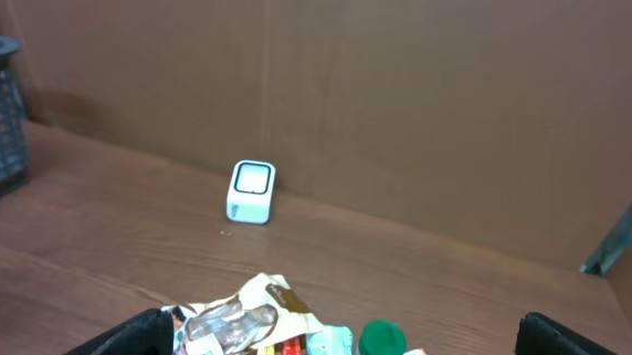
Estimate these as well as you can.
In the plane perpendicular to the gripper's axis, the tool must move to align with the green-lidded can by 0.045 metres to the right and 0.325 metres down.
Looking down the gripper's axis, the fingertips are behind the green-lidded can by 0.293 metres.
